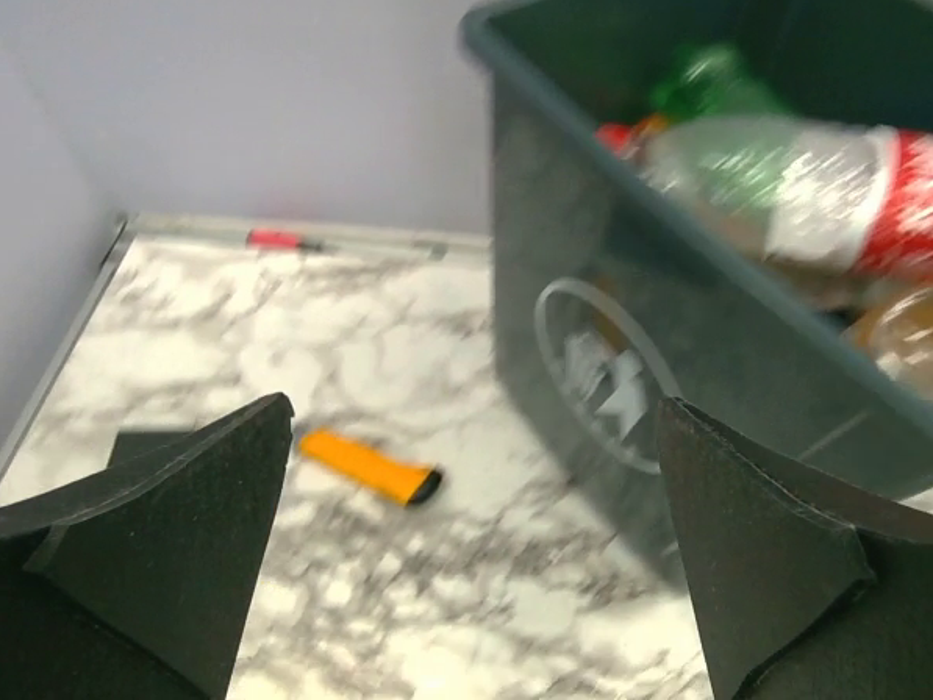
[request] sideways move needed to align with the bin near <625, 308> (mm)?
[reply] From here, 71 millimeters right.
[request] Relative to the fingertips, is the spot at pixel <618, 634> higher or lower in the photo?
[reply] The spot at pixel <618, 634> is lower in the photo.
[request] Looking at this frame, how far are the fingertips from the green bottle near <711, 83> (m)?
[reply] Around 0.327 meters to the green bottle near <711, 83>.
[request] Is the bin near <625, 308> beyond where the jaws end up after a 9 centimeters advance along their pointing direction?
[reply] yes
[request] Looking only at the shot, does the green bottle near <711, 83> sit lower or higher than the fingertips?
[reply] The green bottle near <711, 83> is higher in the shot.
